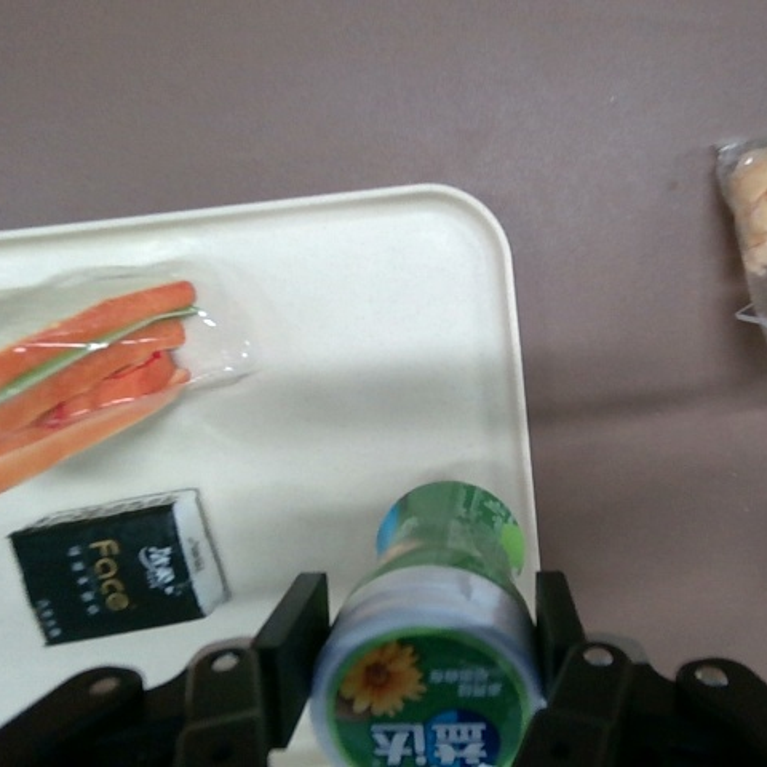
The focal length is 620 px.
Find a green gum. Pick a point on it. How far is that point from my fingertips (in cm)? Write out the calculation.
Where the fingertips would meet: pixel (435, 596), depth ≈ 15.5 cm
Green gum: pixel (429, 641), depth ≈ 13.2 cm
Ahead = object depth - fingertip depth = 13.2 - 15.5 = -2.3 cm
Right of the fingertips ≈ 0.0 cm
Down from the fingertips ≈ 0.2 cm
Total distance = sqrt(ahead^2 + right^2 + down^2) = sqrt((-2.3)^2 + 0.0^2 + 0.2^2) = 2.3 cm
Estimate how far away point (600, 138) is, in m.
0.26
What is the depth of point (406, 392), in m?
0.27
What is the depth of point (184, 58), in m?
0.25
